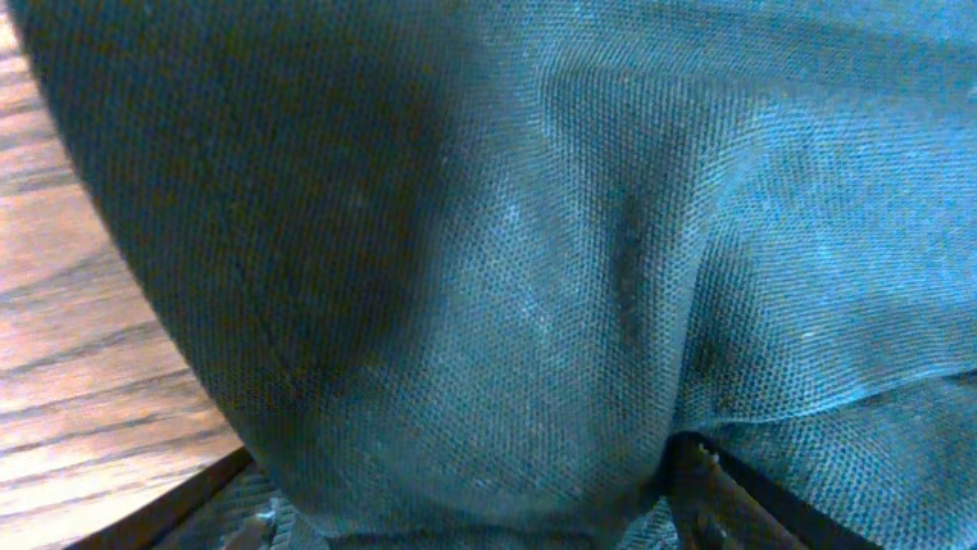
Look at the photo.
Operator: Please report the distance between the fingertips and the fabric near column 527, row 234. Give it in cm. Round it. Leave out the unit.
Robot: 4
